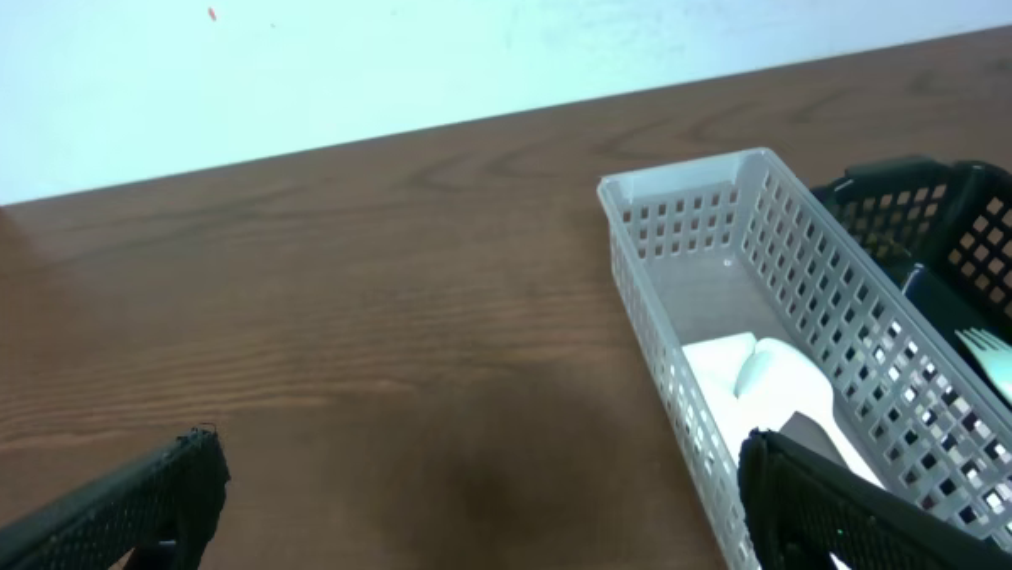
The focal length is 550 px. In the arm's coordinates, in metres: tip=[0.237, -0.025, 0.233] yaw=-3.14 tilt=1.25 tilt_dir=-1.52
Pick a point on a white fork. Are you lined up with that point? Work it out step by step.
White fork: at (987, 347)
Spot straight below the gripper: below the picture
Error right in the picture ~ 0.295 m
Error up in the picture ~ 0.166 m
Picture right, in the arm's axes = (cos(yaw), sin(yaw)) = (cos(-3.14), sin(-3.14)) = (-1.000, -0.002)
Picture up, in the arm's axes = (-sin(yaw), cos(yaw)) = (0.002, -1.000)
Move = error right * picture right + error up * picture up = 0.295 * (-1.000, -0.002) + 0.166 * (0.002, -1.000) = (-0.295, -0.167) m
Target = tip + move = (0.237, -0.025) + (-0.295, -0.167) = (-0.058, -0.192) m
Distance to move = sqrt((-0.295)**2 + (-0.167)**2) = 0.339 m
Lined up (within 0.02 m)? 0.339 >= 0.02, so no
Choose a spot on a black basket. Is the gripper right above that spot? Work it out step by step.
Black basket: at (923, 208)
Spot straight below the gripper: below the picture
Error right in the picture ~ 0.280 m
Error up in the picture ~ 0.246 m
Picture right, in the arm's axes = (cos(yaw), sin(yaw)) = (cos(-3.14), sin(-3.14)) = (-1.000, -0.002)
Picture up, in the arm's axes = (-sin(yaw), cos(yaw)) = (0.002, -1.000)
Move = error right * picture right + error up * picture up = 0.280 * (-1.000, -0.002) + 0.246 * (0.002, -1.000) = (-0.280, -0.247) m
Target = tip + move = (0.237, -0.025) + (-0.280, -0.247) = (-0.043, -0.272) m
Distance to move = sqrt((-0.280)**2 + (-0.247)**2) = 0.373 m
Lined up (within 0.02 m)? 0.373 >= 0.02, so no
